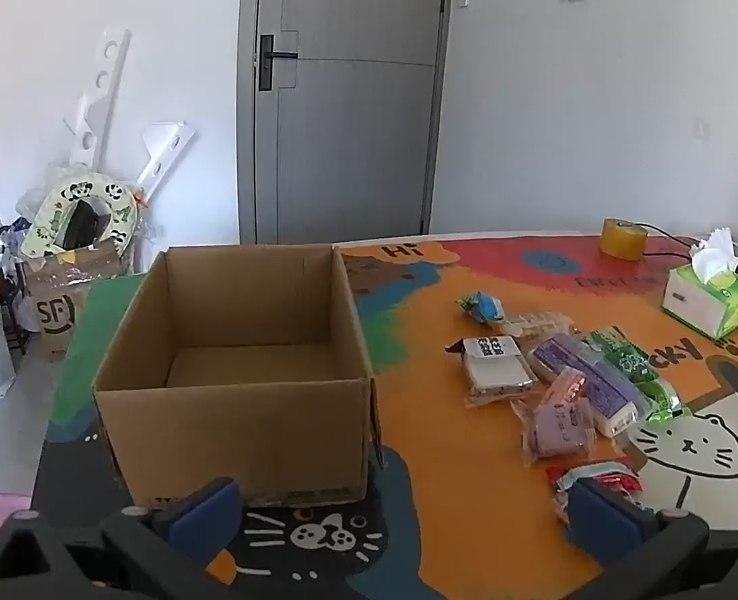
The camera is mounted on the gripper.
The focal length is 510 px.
Estimate depth: point column 161, row 83. Roughly is fine.
6 ft.

Camera distance of point column 164, row 235? Roughly is fine.
6 ft.

Please estimate how far point column 164, row 235 lies from point column 25, row 491. Roughly is fine.
4 ft.

